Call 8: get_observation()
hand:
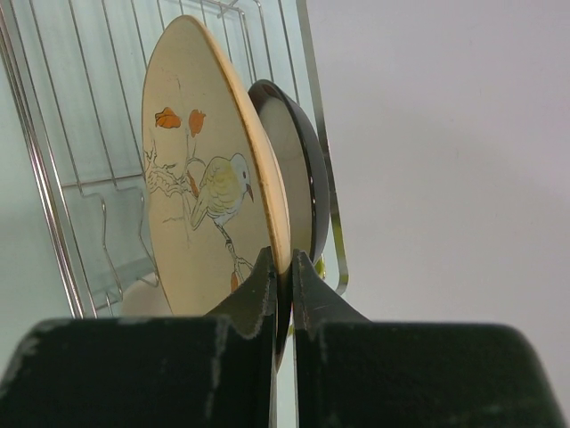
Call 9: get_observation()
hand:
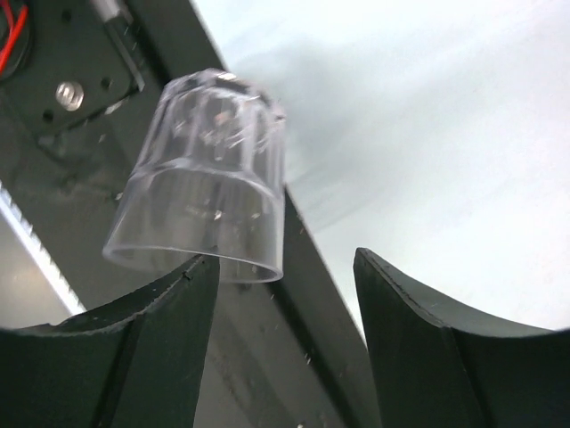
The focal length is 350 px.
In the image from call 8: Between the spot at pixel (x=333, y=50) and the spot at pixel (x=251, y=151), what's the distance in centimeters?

around 47.7 centimetres

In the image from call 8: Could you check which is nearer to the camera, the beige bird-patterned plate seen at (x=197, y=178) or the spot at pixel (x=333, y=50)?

the beige bird-patterned plate seen at (x=197, y=178)

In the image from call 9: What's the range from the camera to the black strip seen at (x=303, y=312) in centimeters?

around 24.5 centimetres

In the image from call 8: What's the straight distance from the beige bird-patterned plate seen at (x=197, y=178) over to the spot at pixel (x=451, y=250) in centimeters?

around 41.5 centimetres

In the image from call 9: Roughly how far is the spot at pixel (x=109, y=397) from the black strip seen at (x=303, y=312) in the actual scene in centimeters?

around 18.9 centimetres

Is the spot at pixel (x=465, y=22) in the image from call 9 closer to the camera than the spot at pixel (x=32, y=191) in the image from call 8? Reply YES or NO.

YES

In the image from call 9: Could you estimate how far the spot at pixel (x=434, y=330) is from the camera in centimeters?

around 7.0 centimetres

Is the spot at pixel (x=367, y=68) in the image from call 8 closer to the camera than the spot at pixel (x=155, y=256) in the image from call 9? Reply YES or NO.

NO

